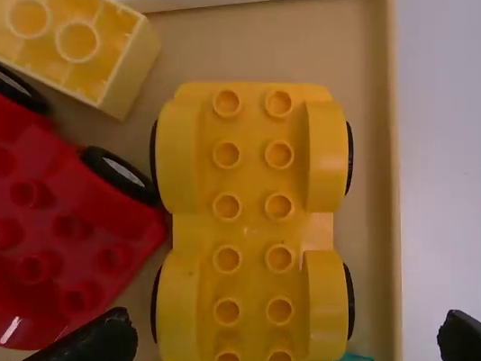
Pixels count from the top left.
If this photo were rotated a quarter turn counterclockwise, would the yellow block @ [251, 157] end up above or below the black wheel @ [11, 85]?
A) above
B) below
A
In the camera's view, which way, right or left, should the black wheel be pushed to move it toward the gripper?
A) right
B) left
A
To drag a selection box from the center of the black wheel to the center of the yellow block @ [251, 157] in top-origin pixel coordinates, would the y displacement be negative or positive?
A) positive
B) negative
A
